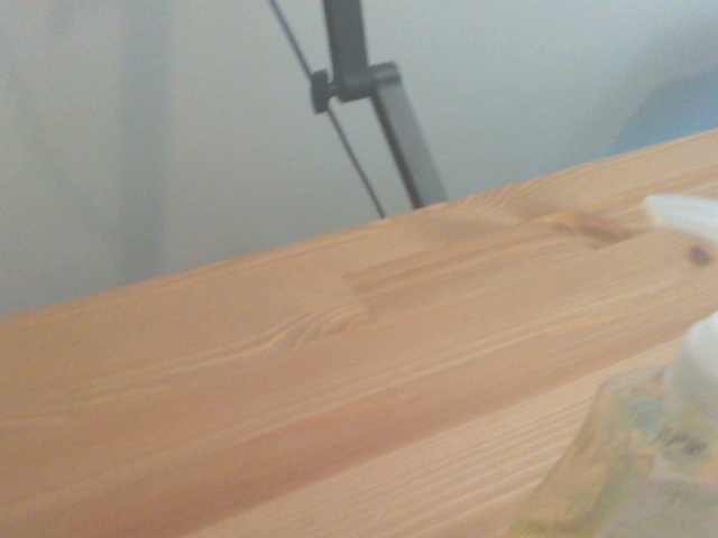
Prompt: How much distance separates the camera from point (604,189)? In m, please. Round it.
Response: 0.50 metres

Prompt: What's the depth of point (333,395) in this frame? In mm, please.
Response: 347 millimetres

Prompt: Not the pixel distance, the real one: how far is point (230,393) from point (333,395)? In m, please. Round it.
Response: 0.05 metres

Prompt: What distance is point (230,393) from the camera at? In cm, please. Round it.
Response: 35 centimetres

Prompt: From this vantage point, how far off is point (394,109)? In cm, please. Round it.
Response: 54 centimetres

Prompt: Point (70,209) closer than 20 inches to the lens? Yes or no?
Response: no

